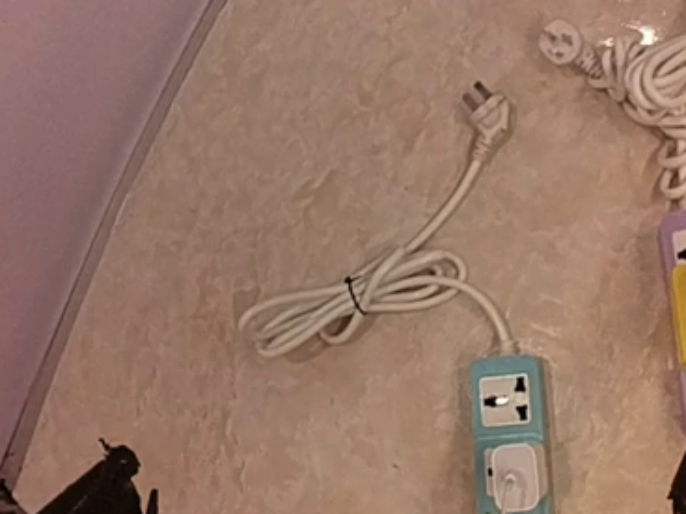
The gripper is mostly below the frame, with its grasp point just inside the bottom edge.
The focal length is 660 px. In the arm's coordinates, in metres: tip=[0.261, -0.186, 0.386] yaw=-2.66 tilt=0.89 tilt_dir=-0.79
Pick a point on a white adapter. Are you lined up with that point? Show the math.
White adapter: at (519, 462)
Spot straight below the gripper: (589, 429)
Gap right in the image ≈ -0.039 m
Gap up in the image ≈ -0.017 m
Image right, in the arm's axes = (cos(yaw), sin(yaw)) = (cos(-2.66), sin(-2.66)) = (-0.886, -0.463)
Image up, in the arm's axes = (-sin(yaw), cos(yaw)) = (0.463, -0.886)
Move = gap right × image right + gap up × image up = -0.039 × (-0.886, -0.463) + (-0.017) × (0.463, -0.886) = (0.027, 0.033) m
Target = tip + move = (0.261, -0.186) + (0.027, 0.033) = (0.288, -0.153) m
Length of the move = √(0.027² + 0.033²) = 0.043 m
Lined up (within 0.02 m)? 0.043 ≥ 0.02, so no
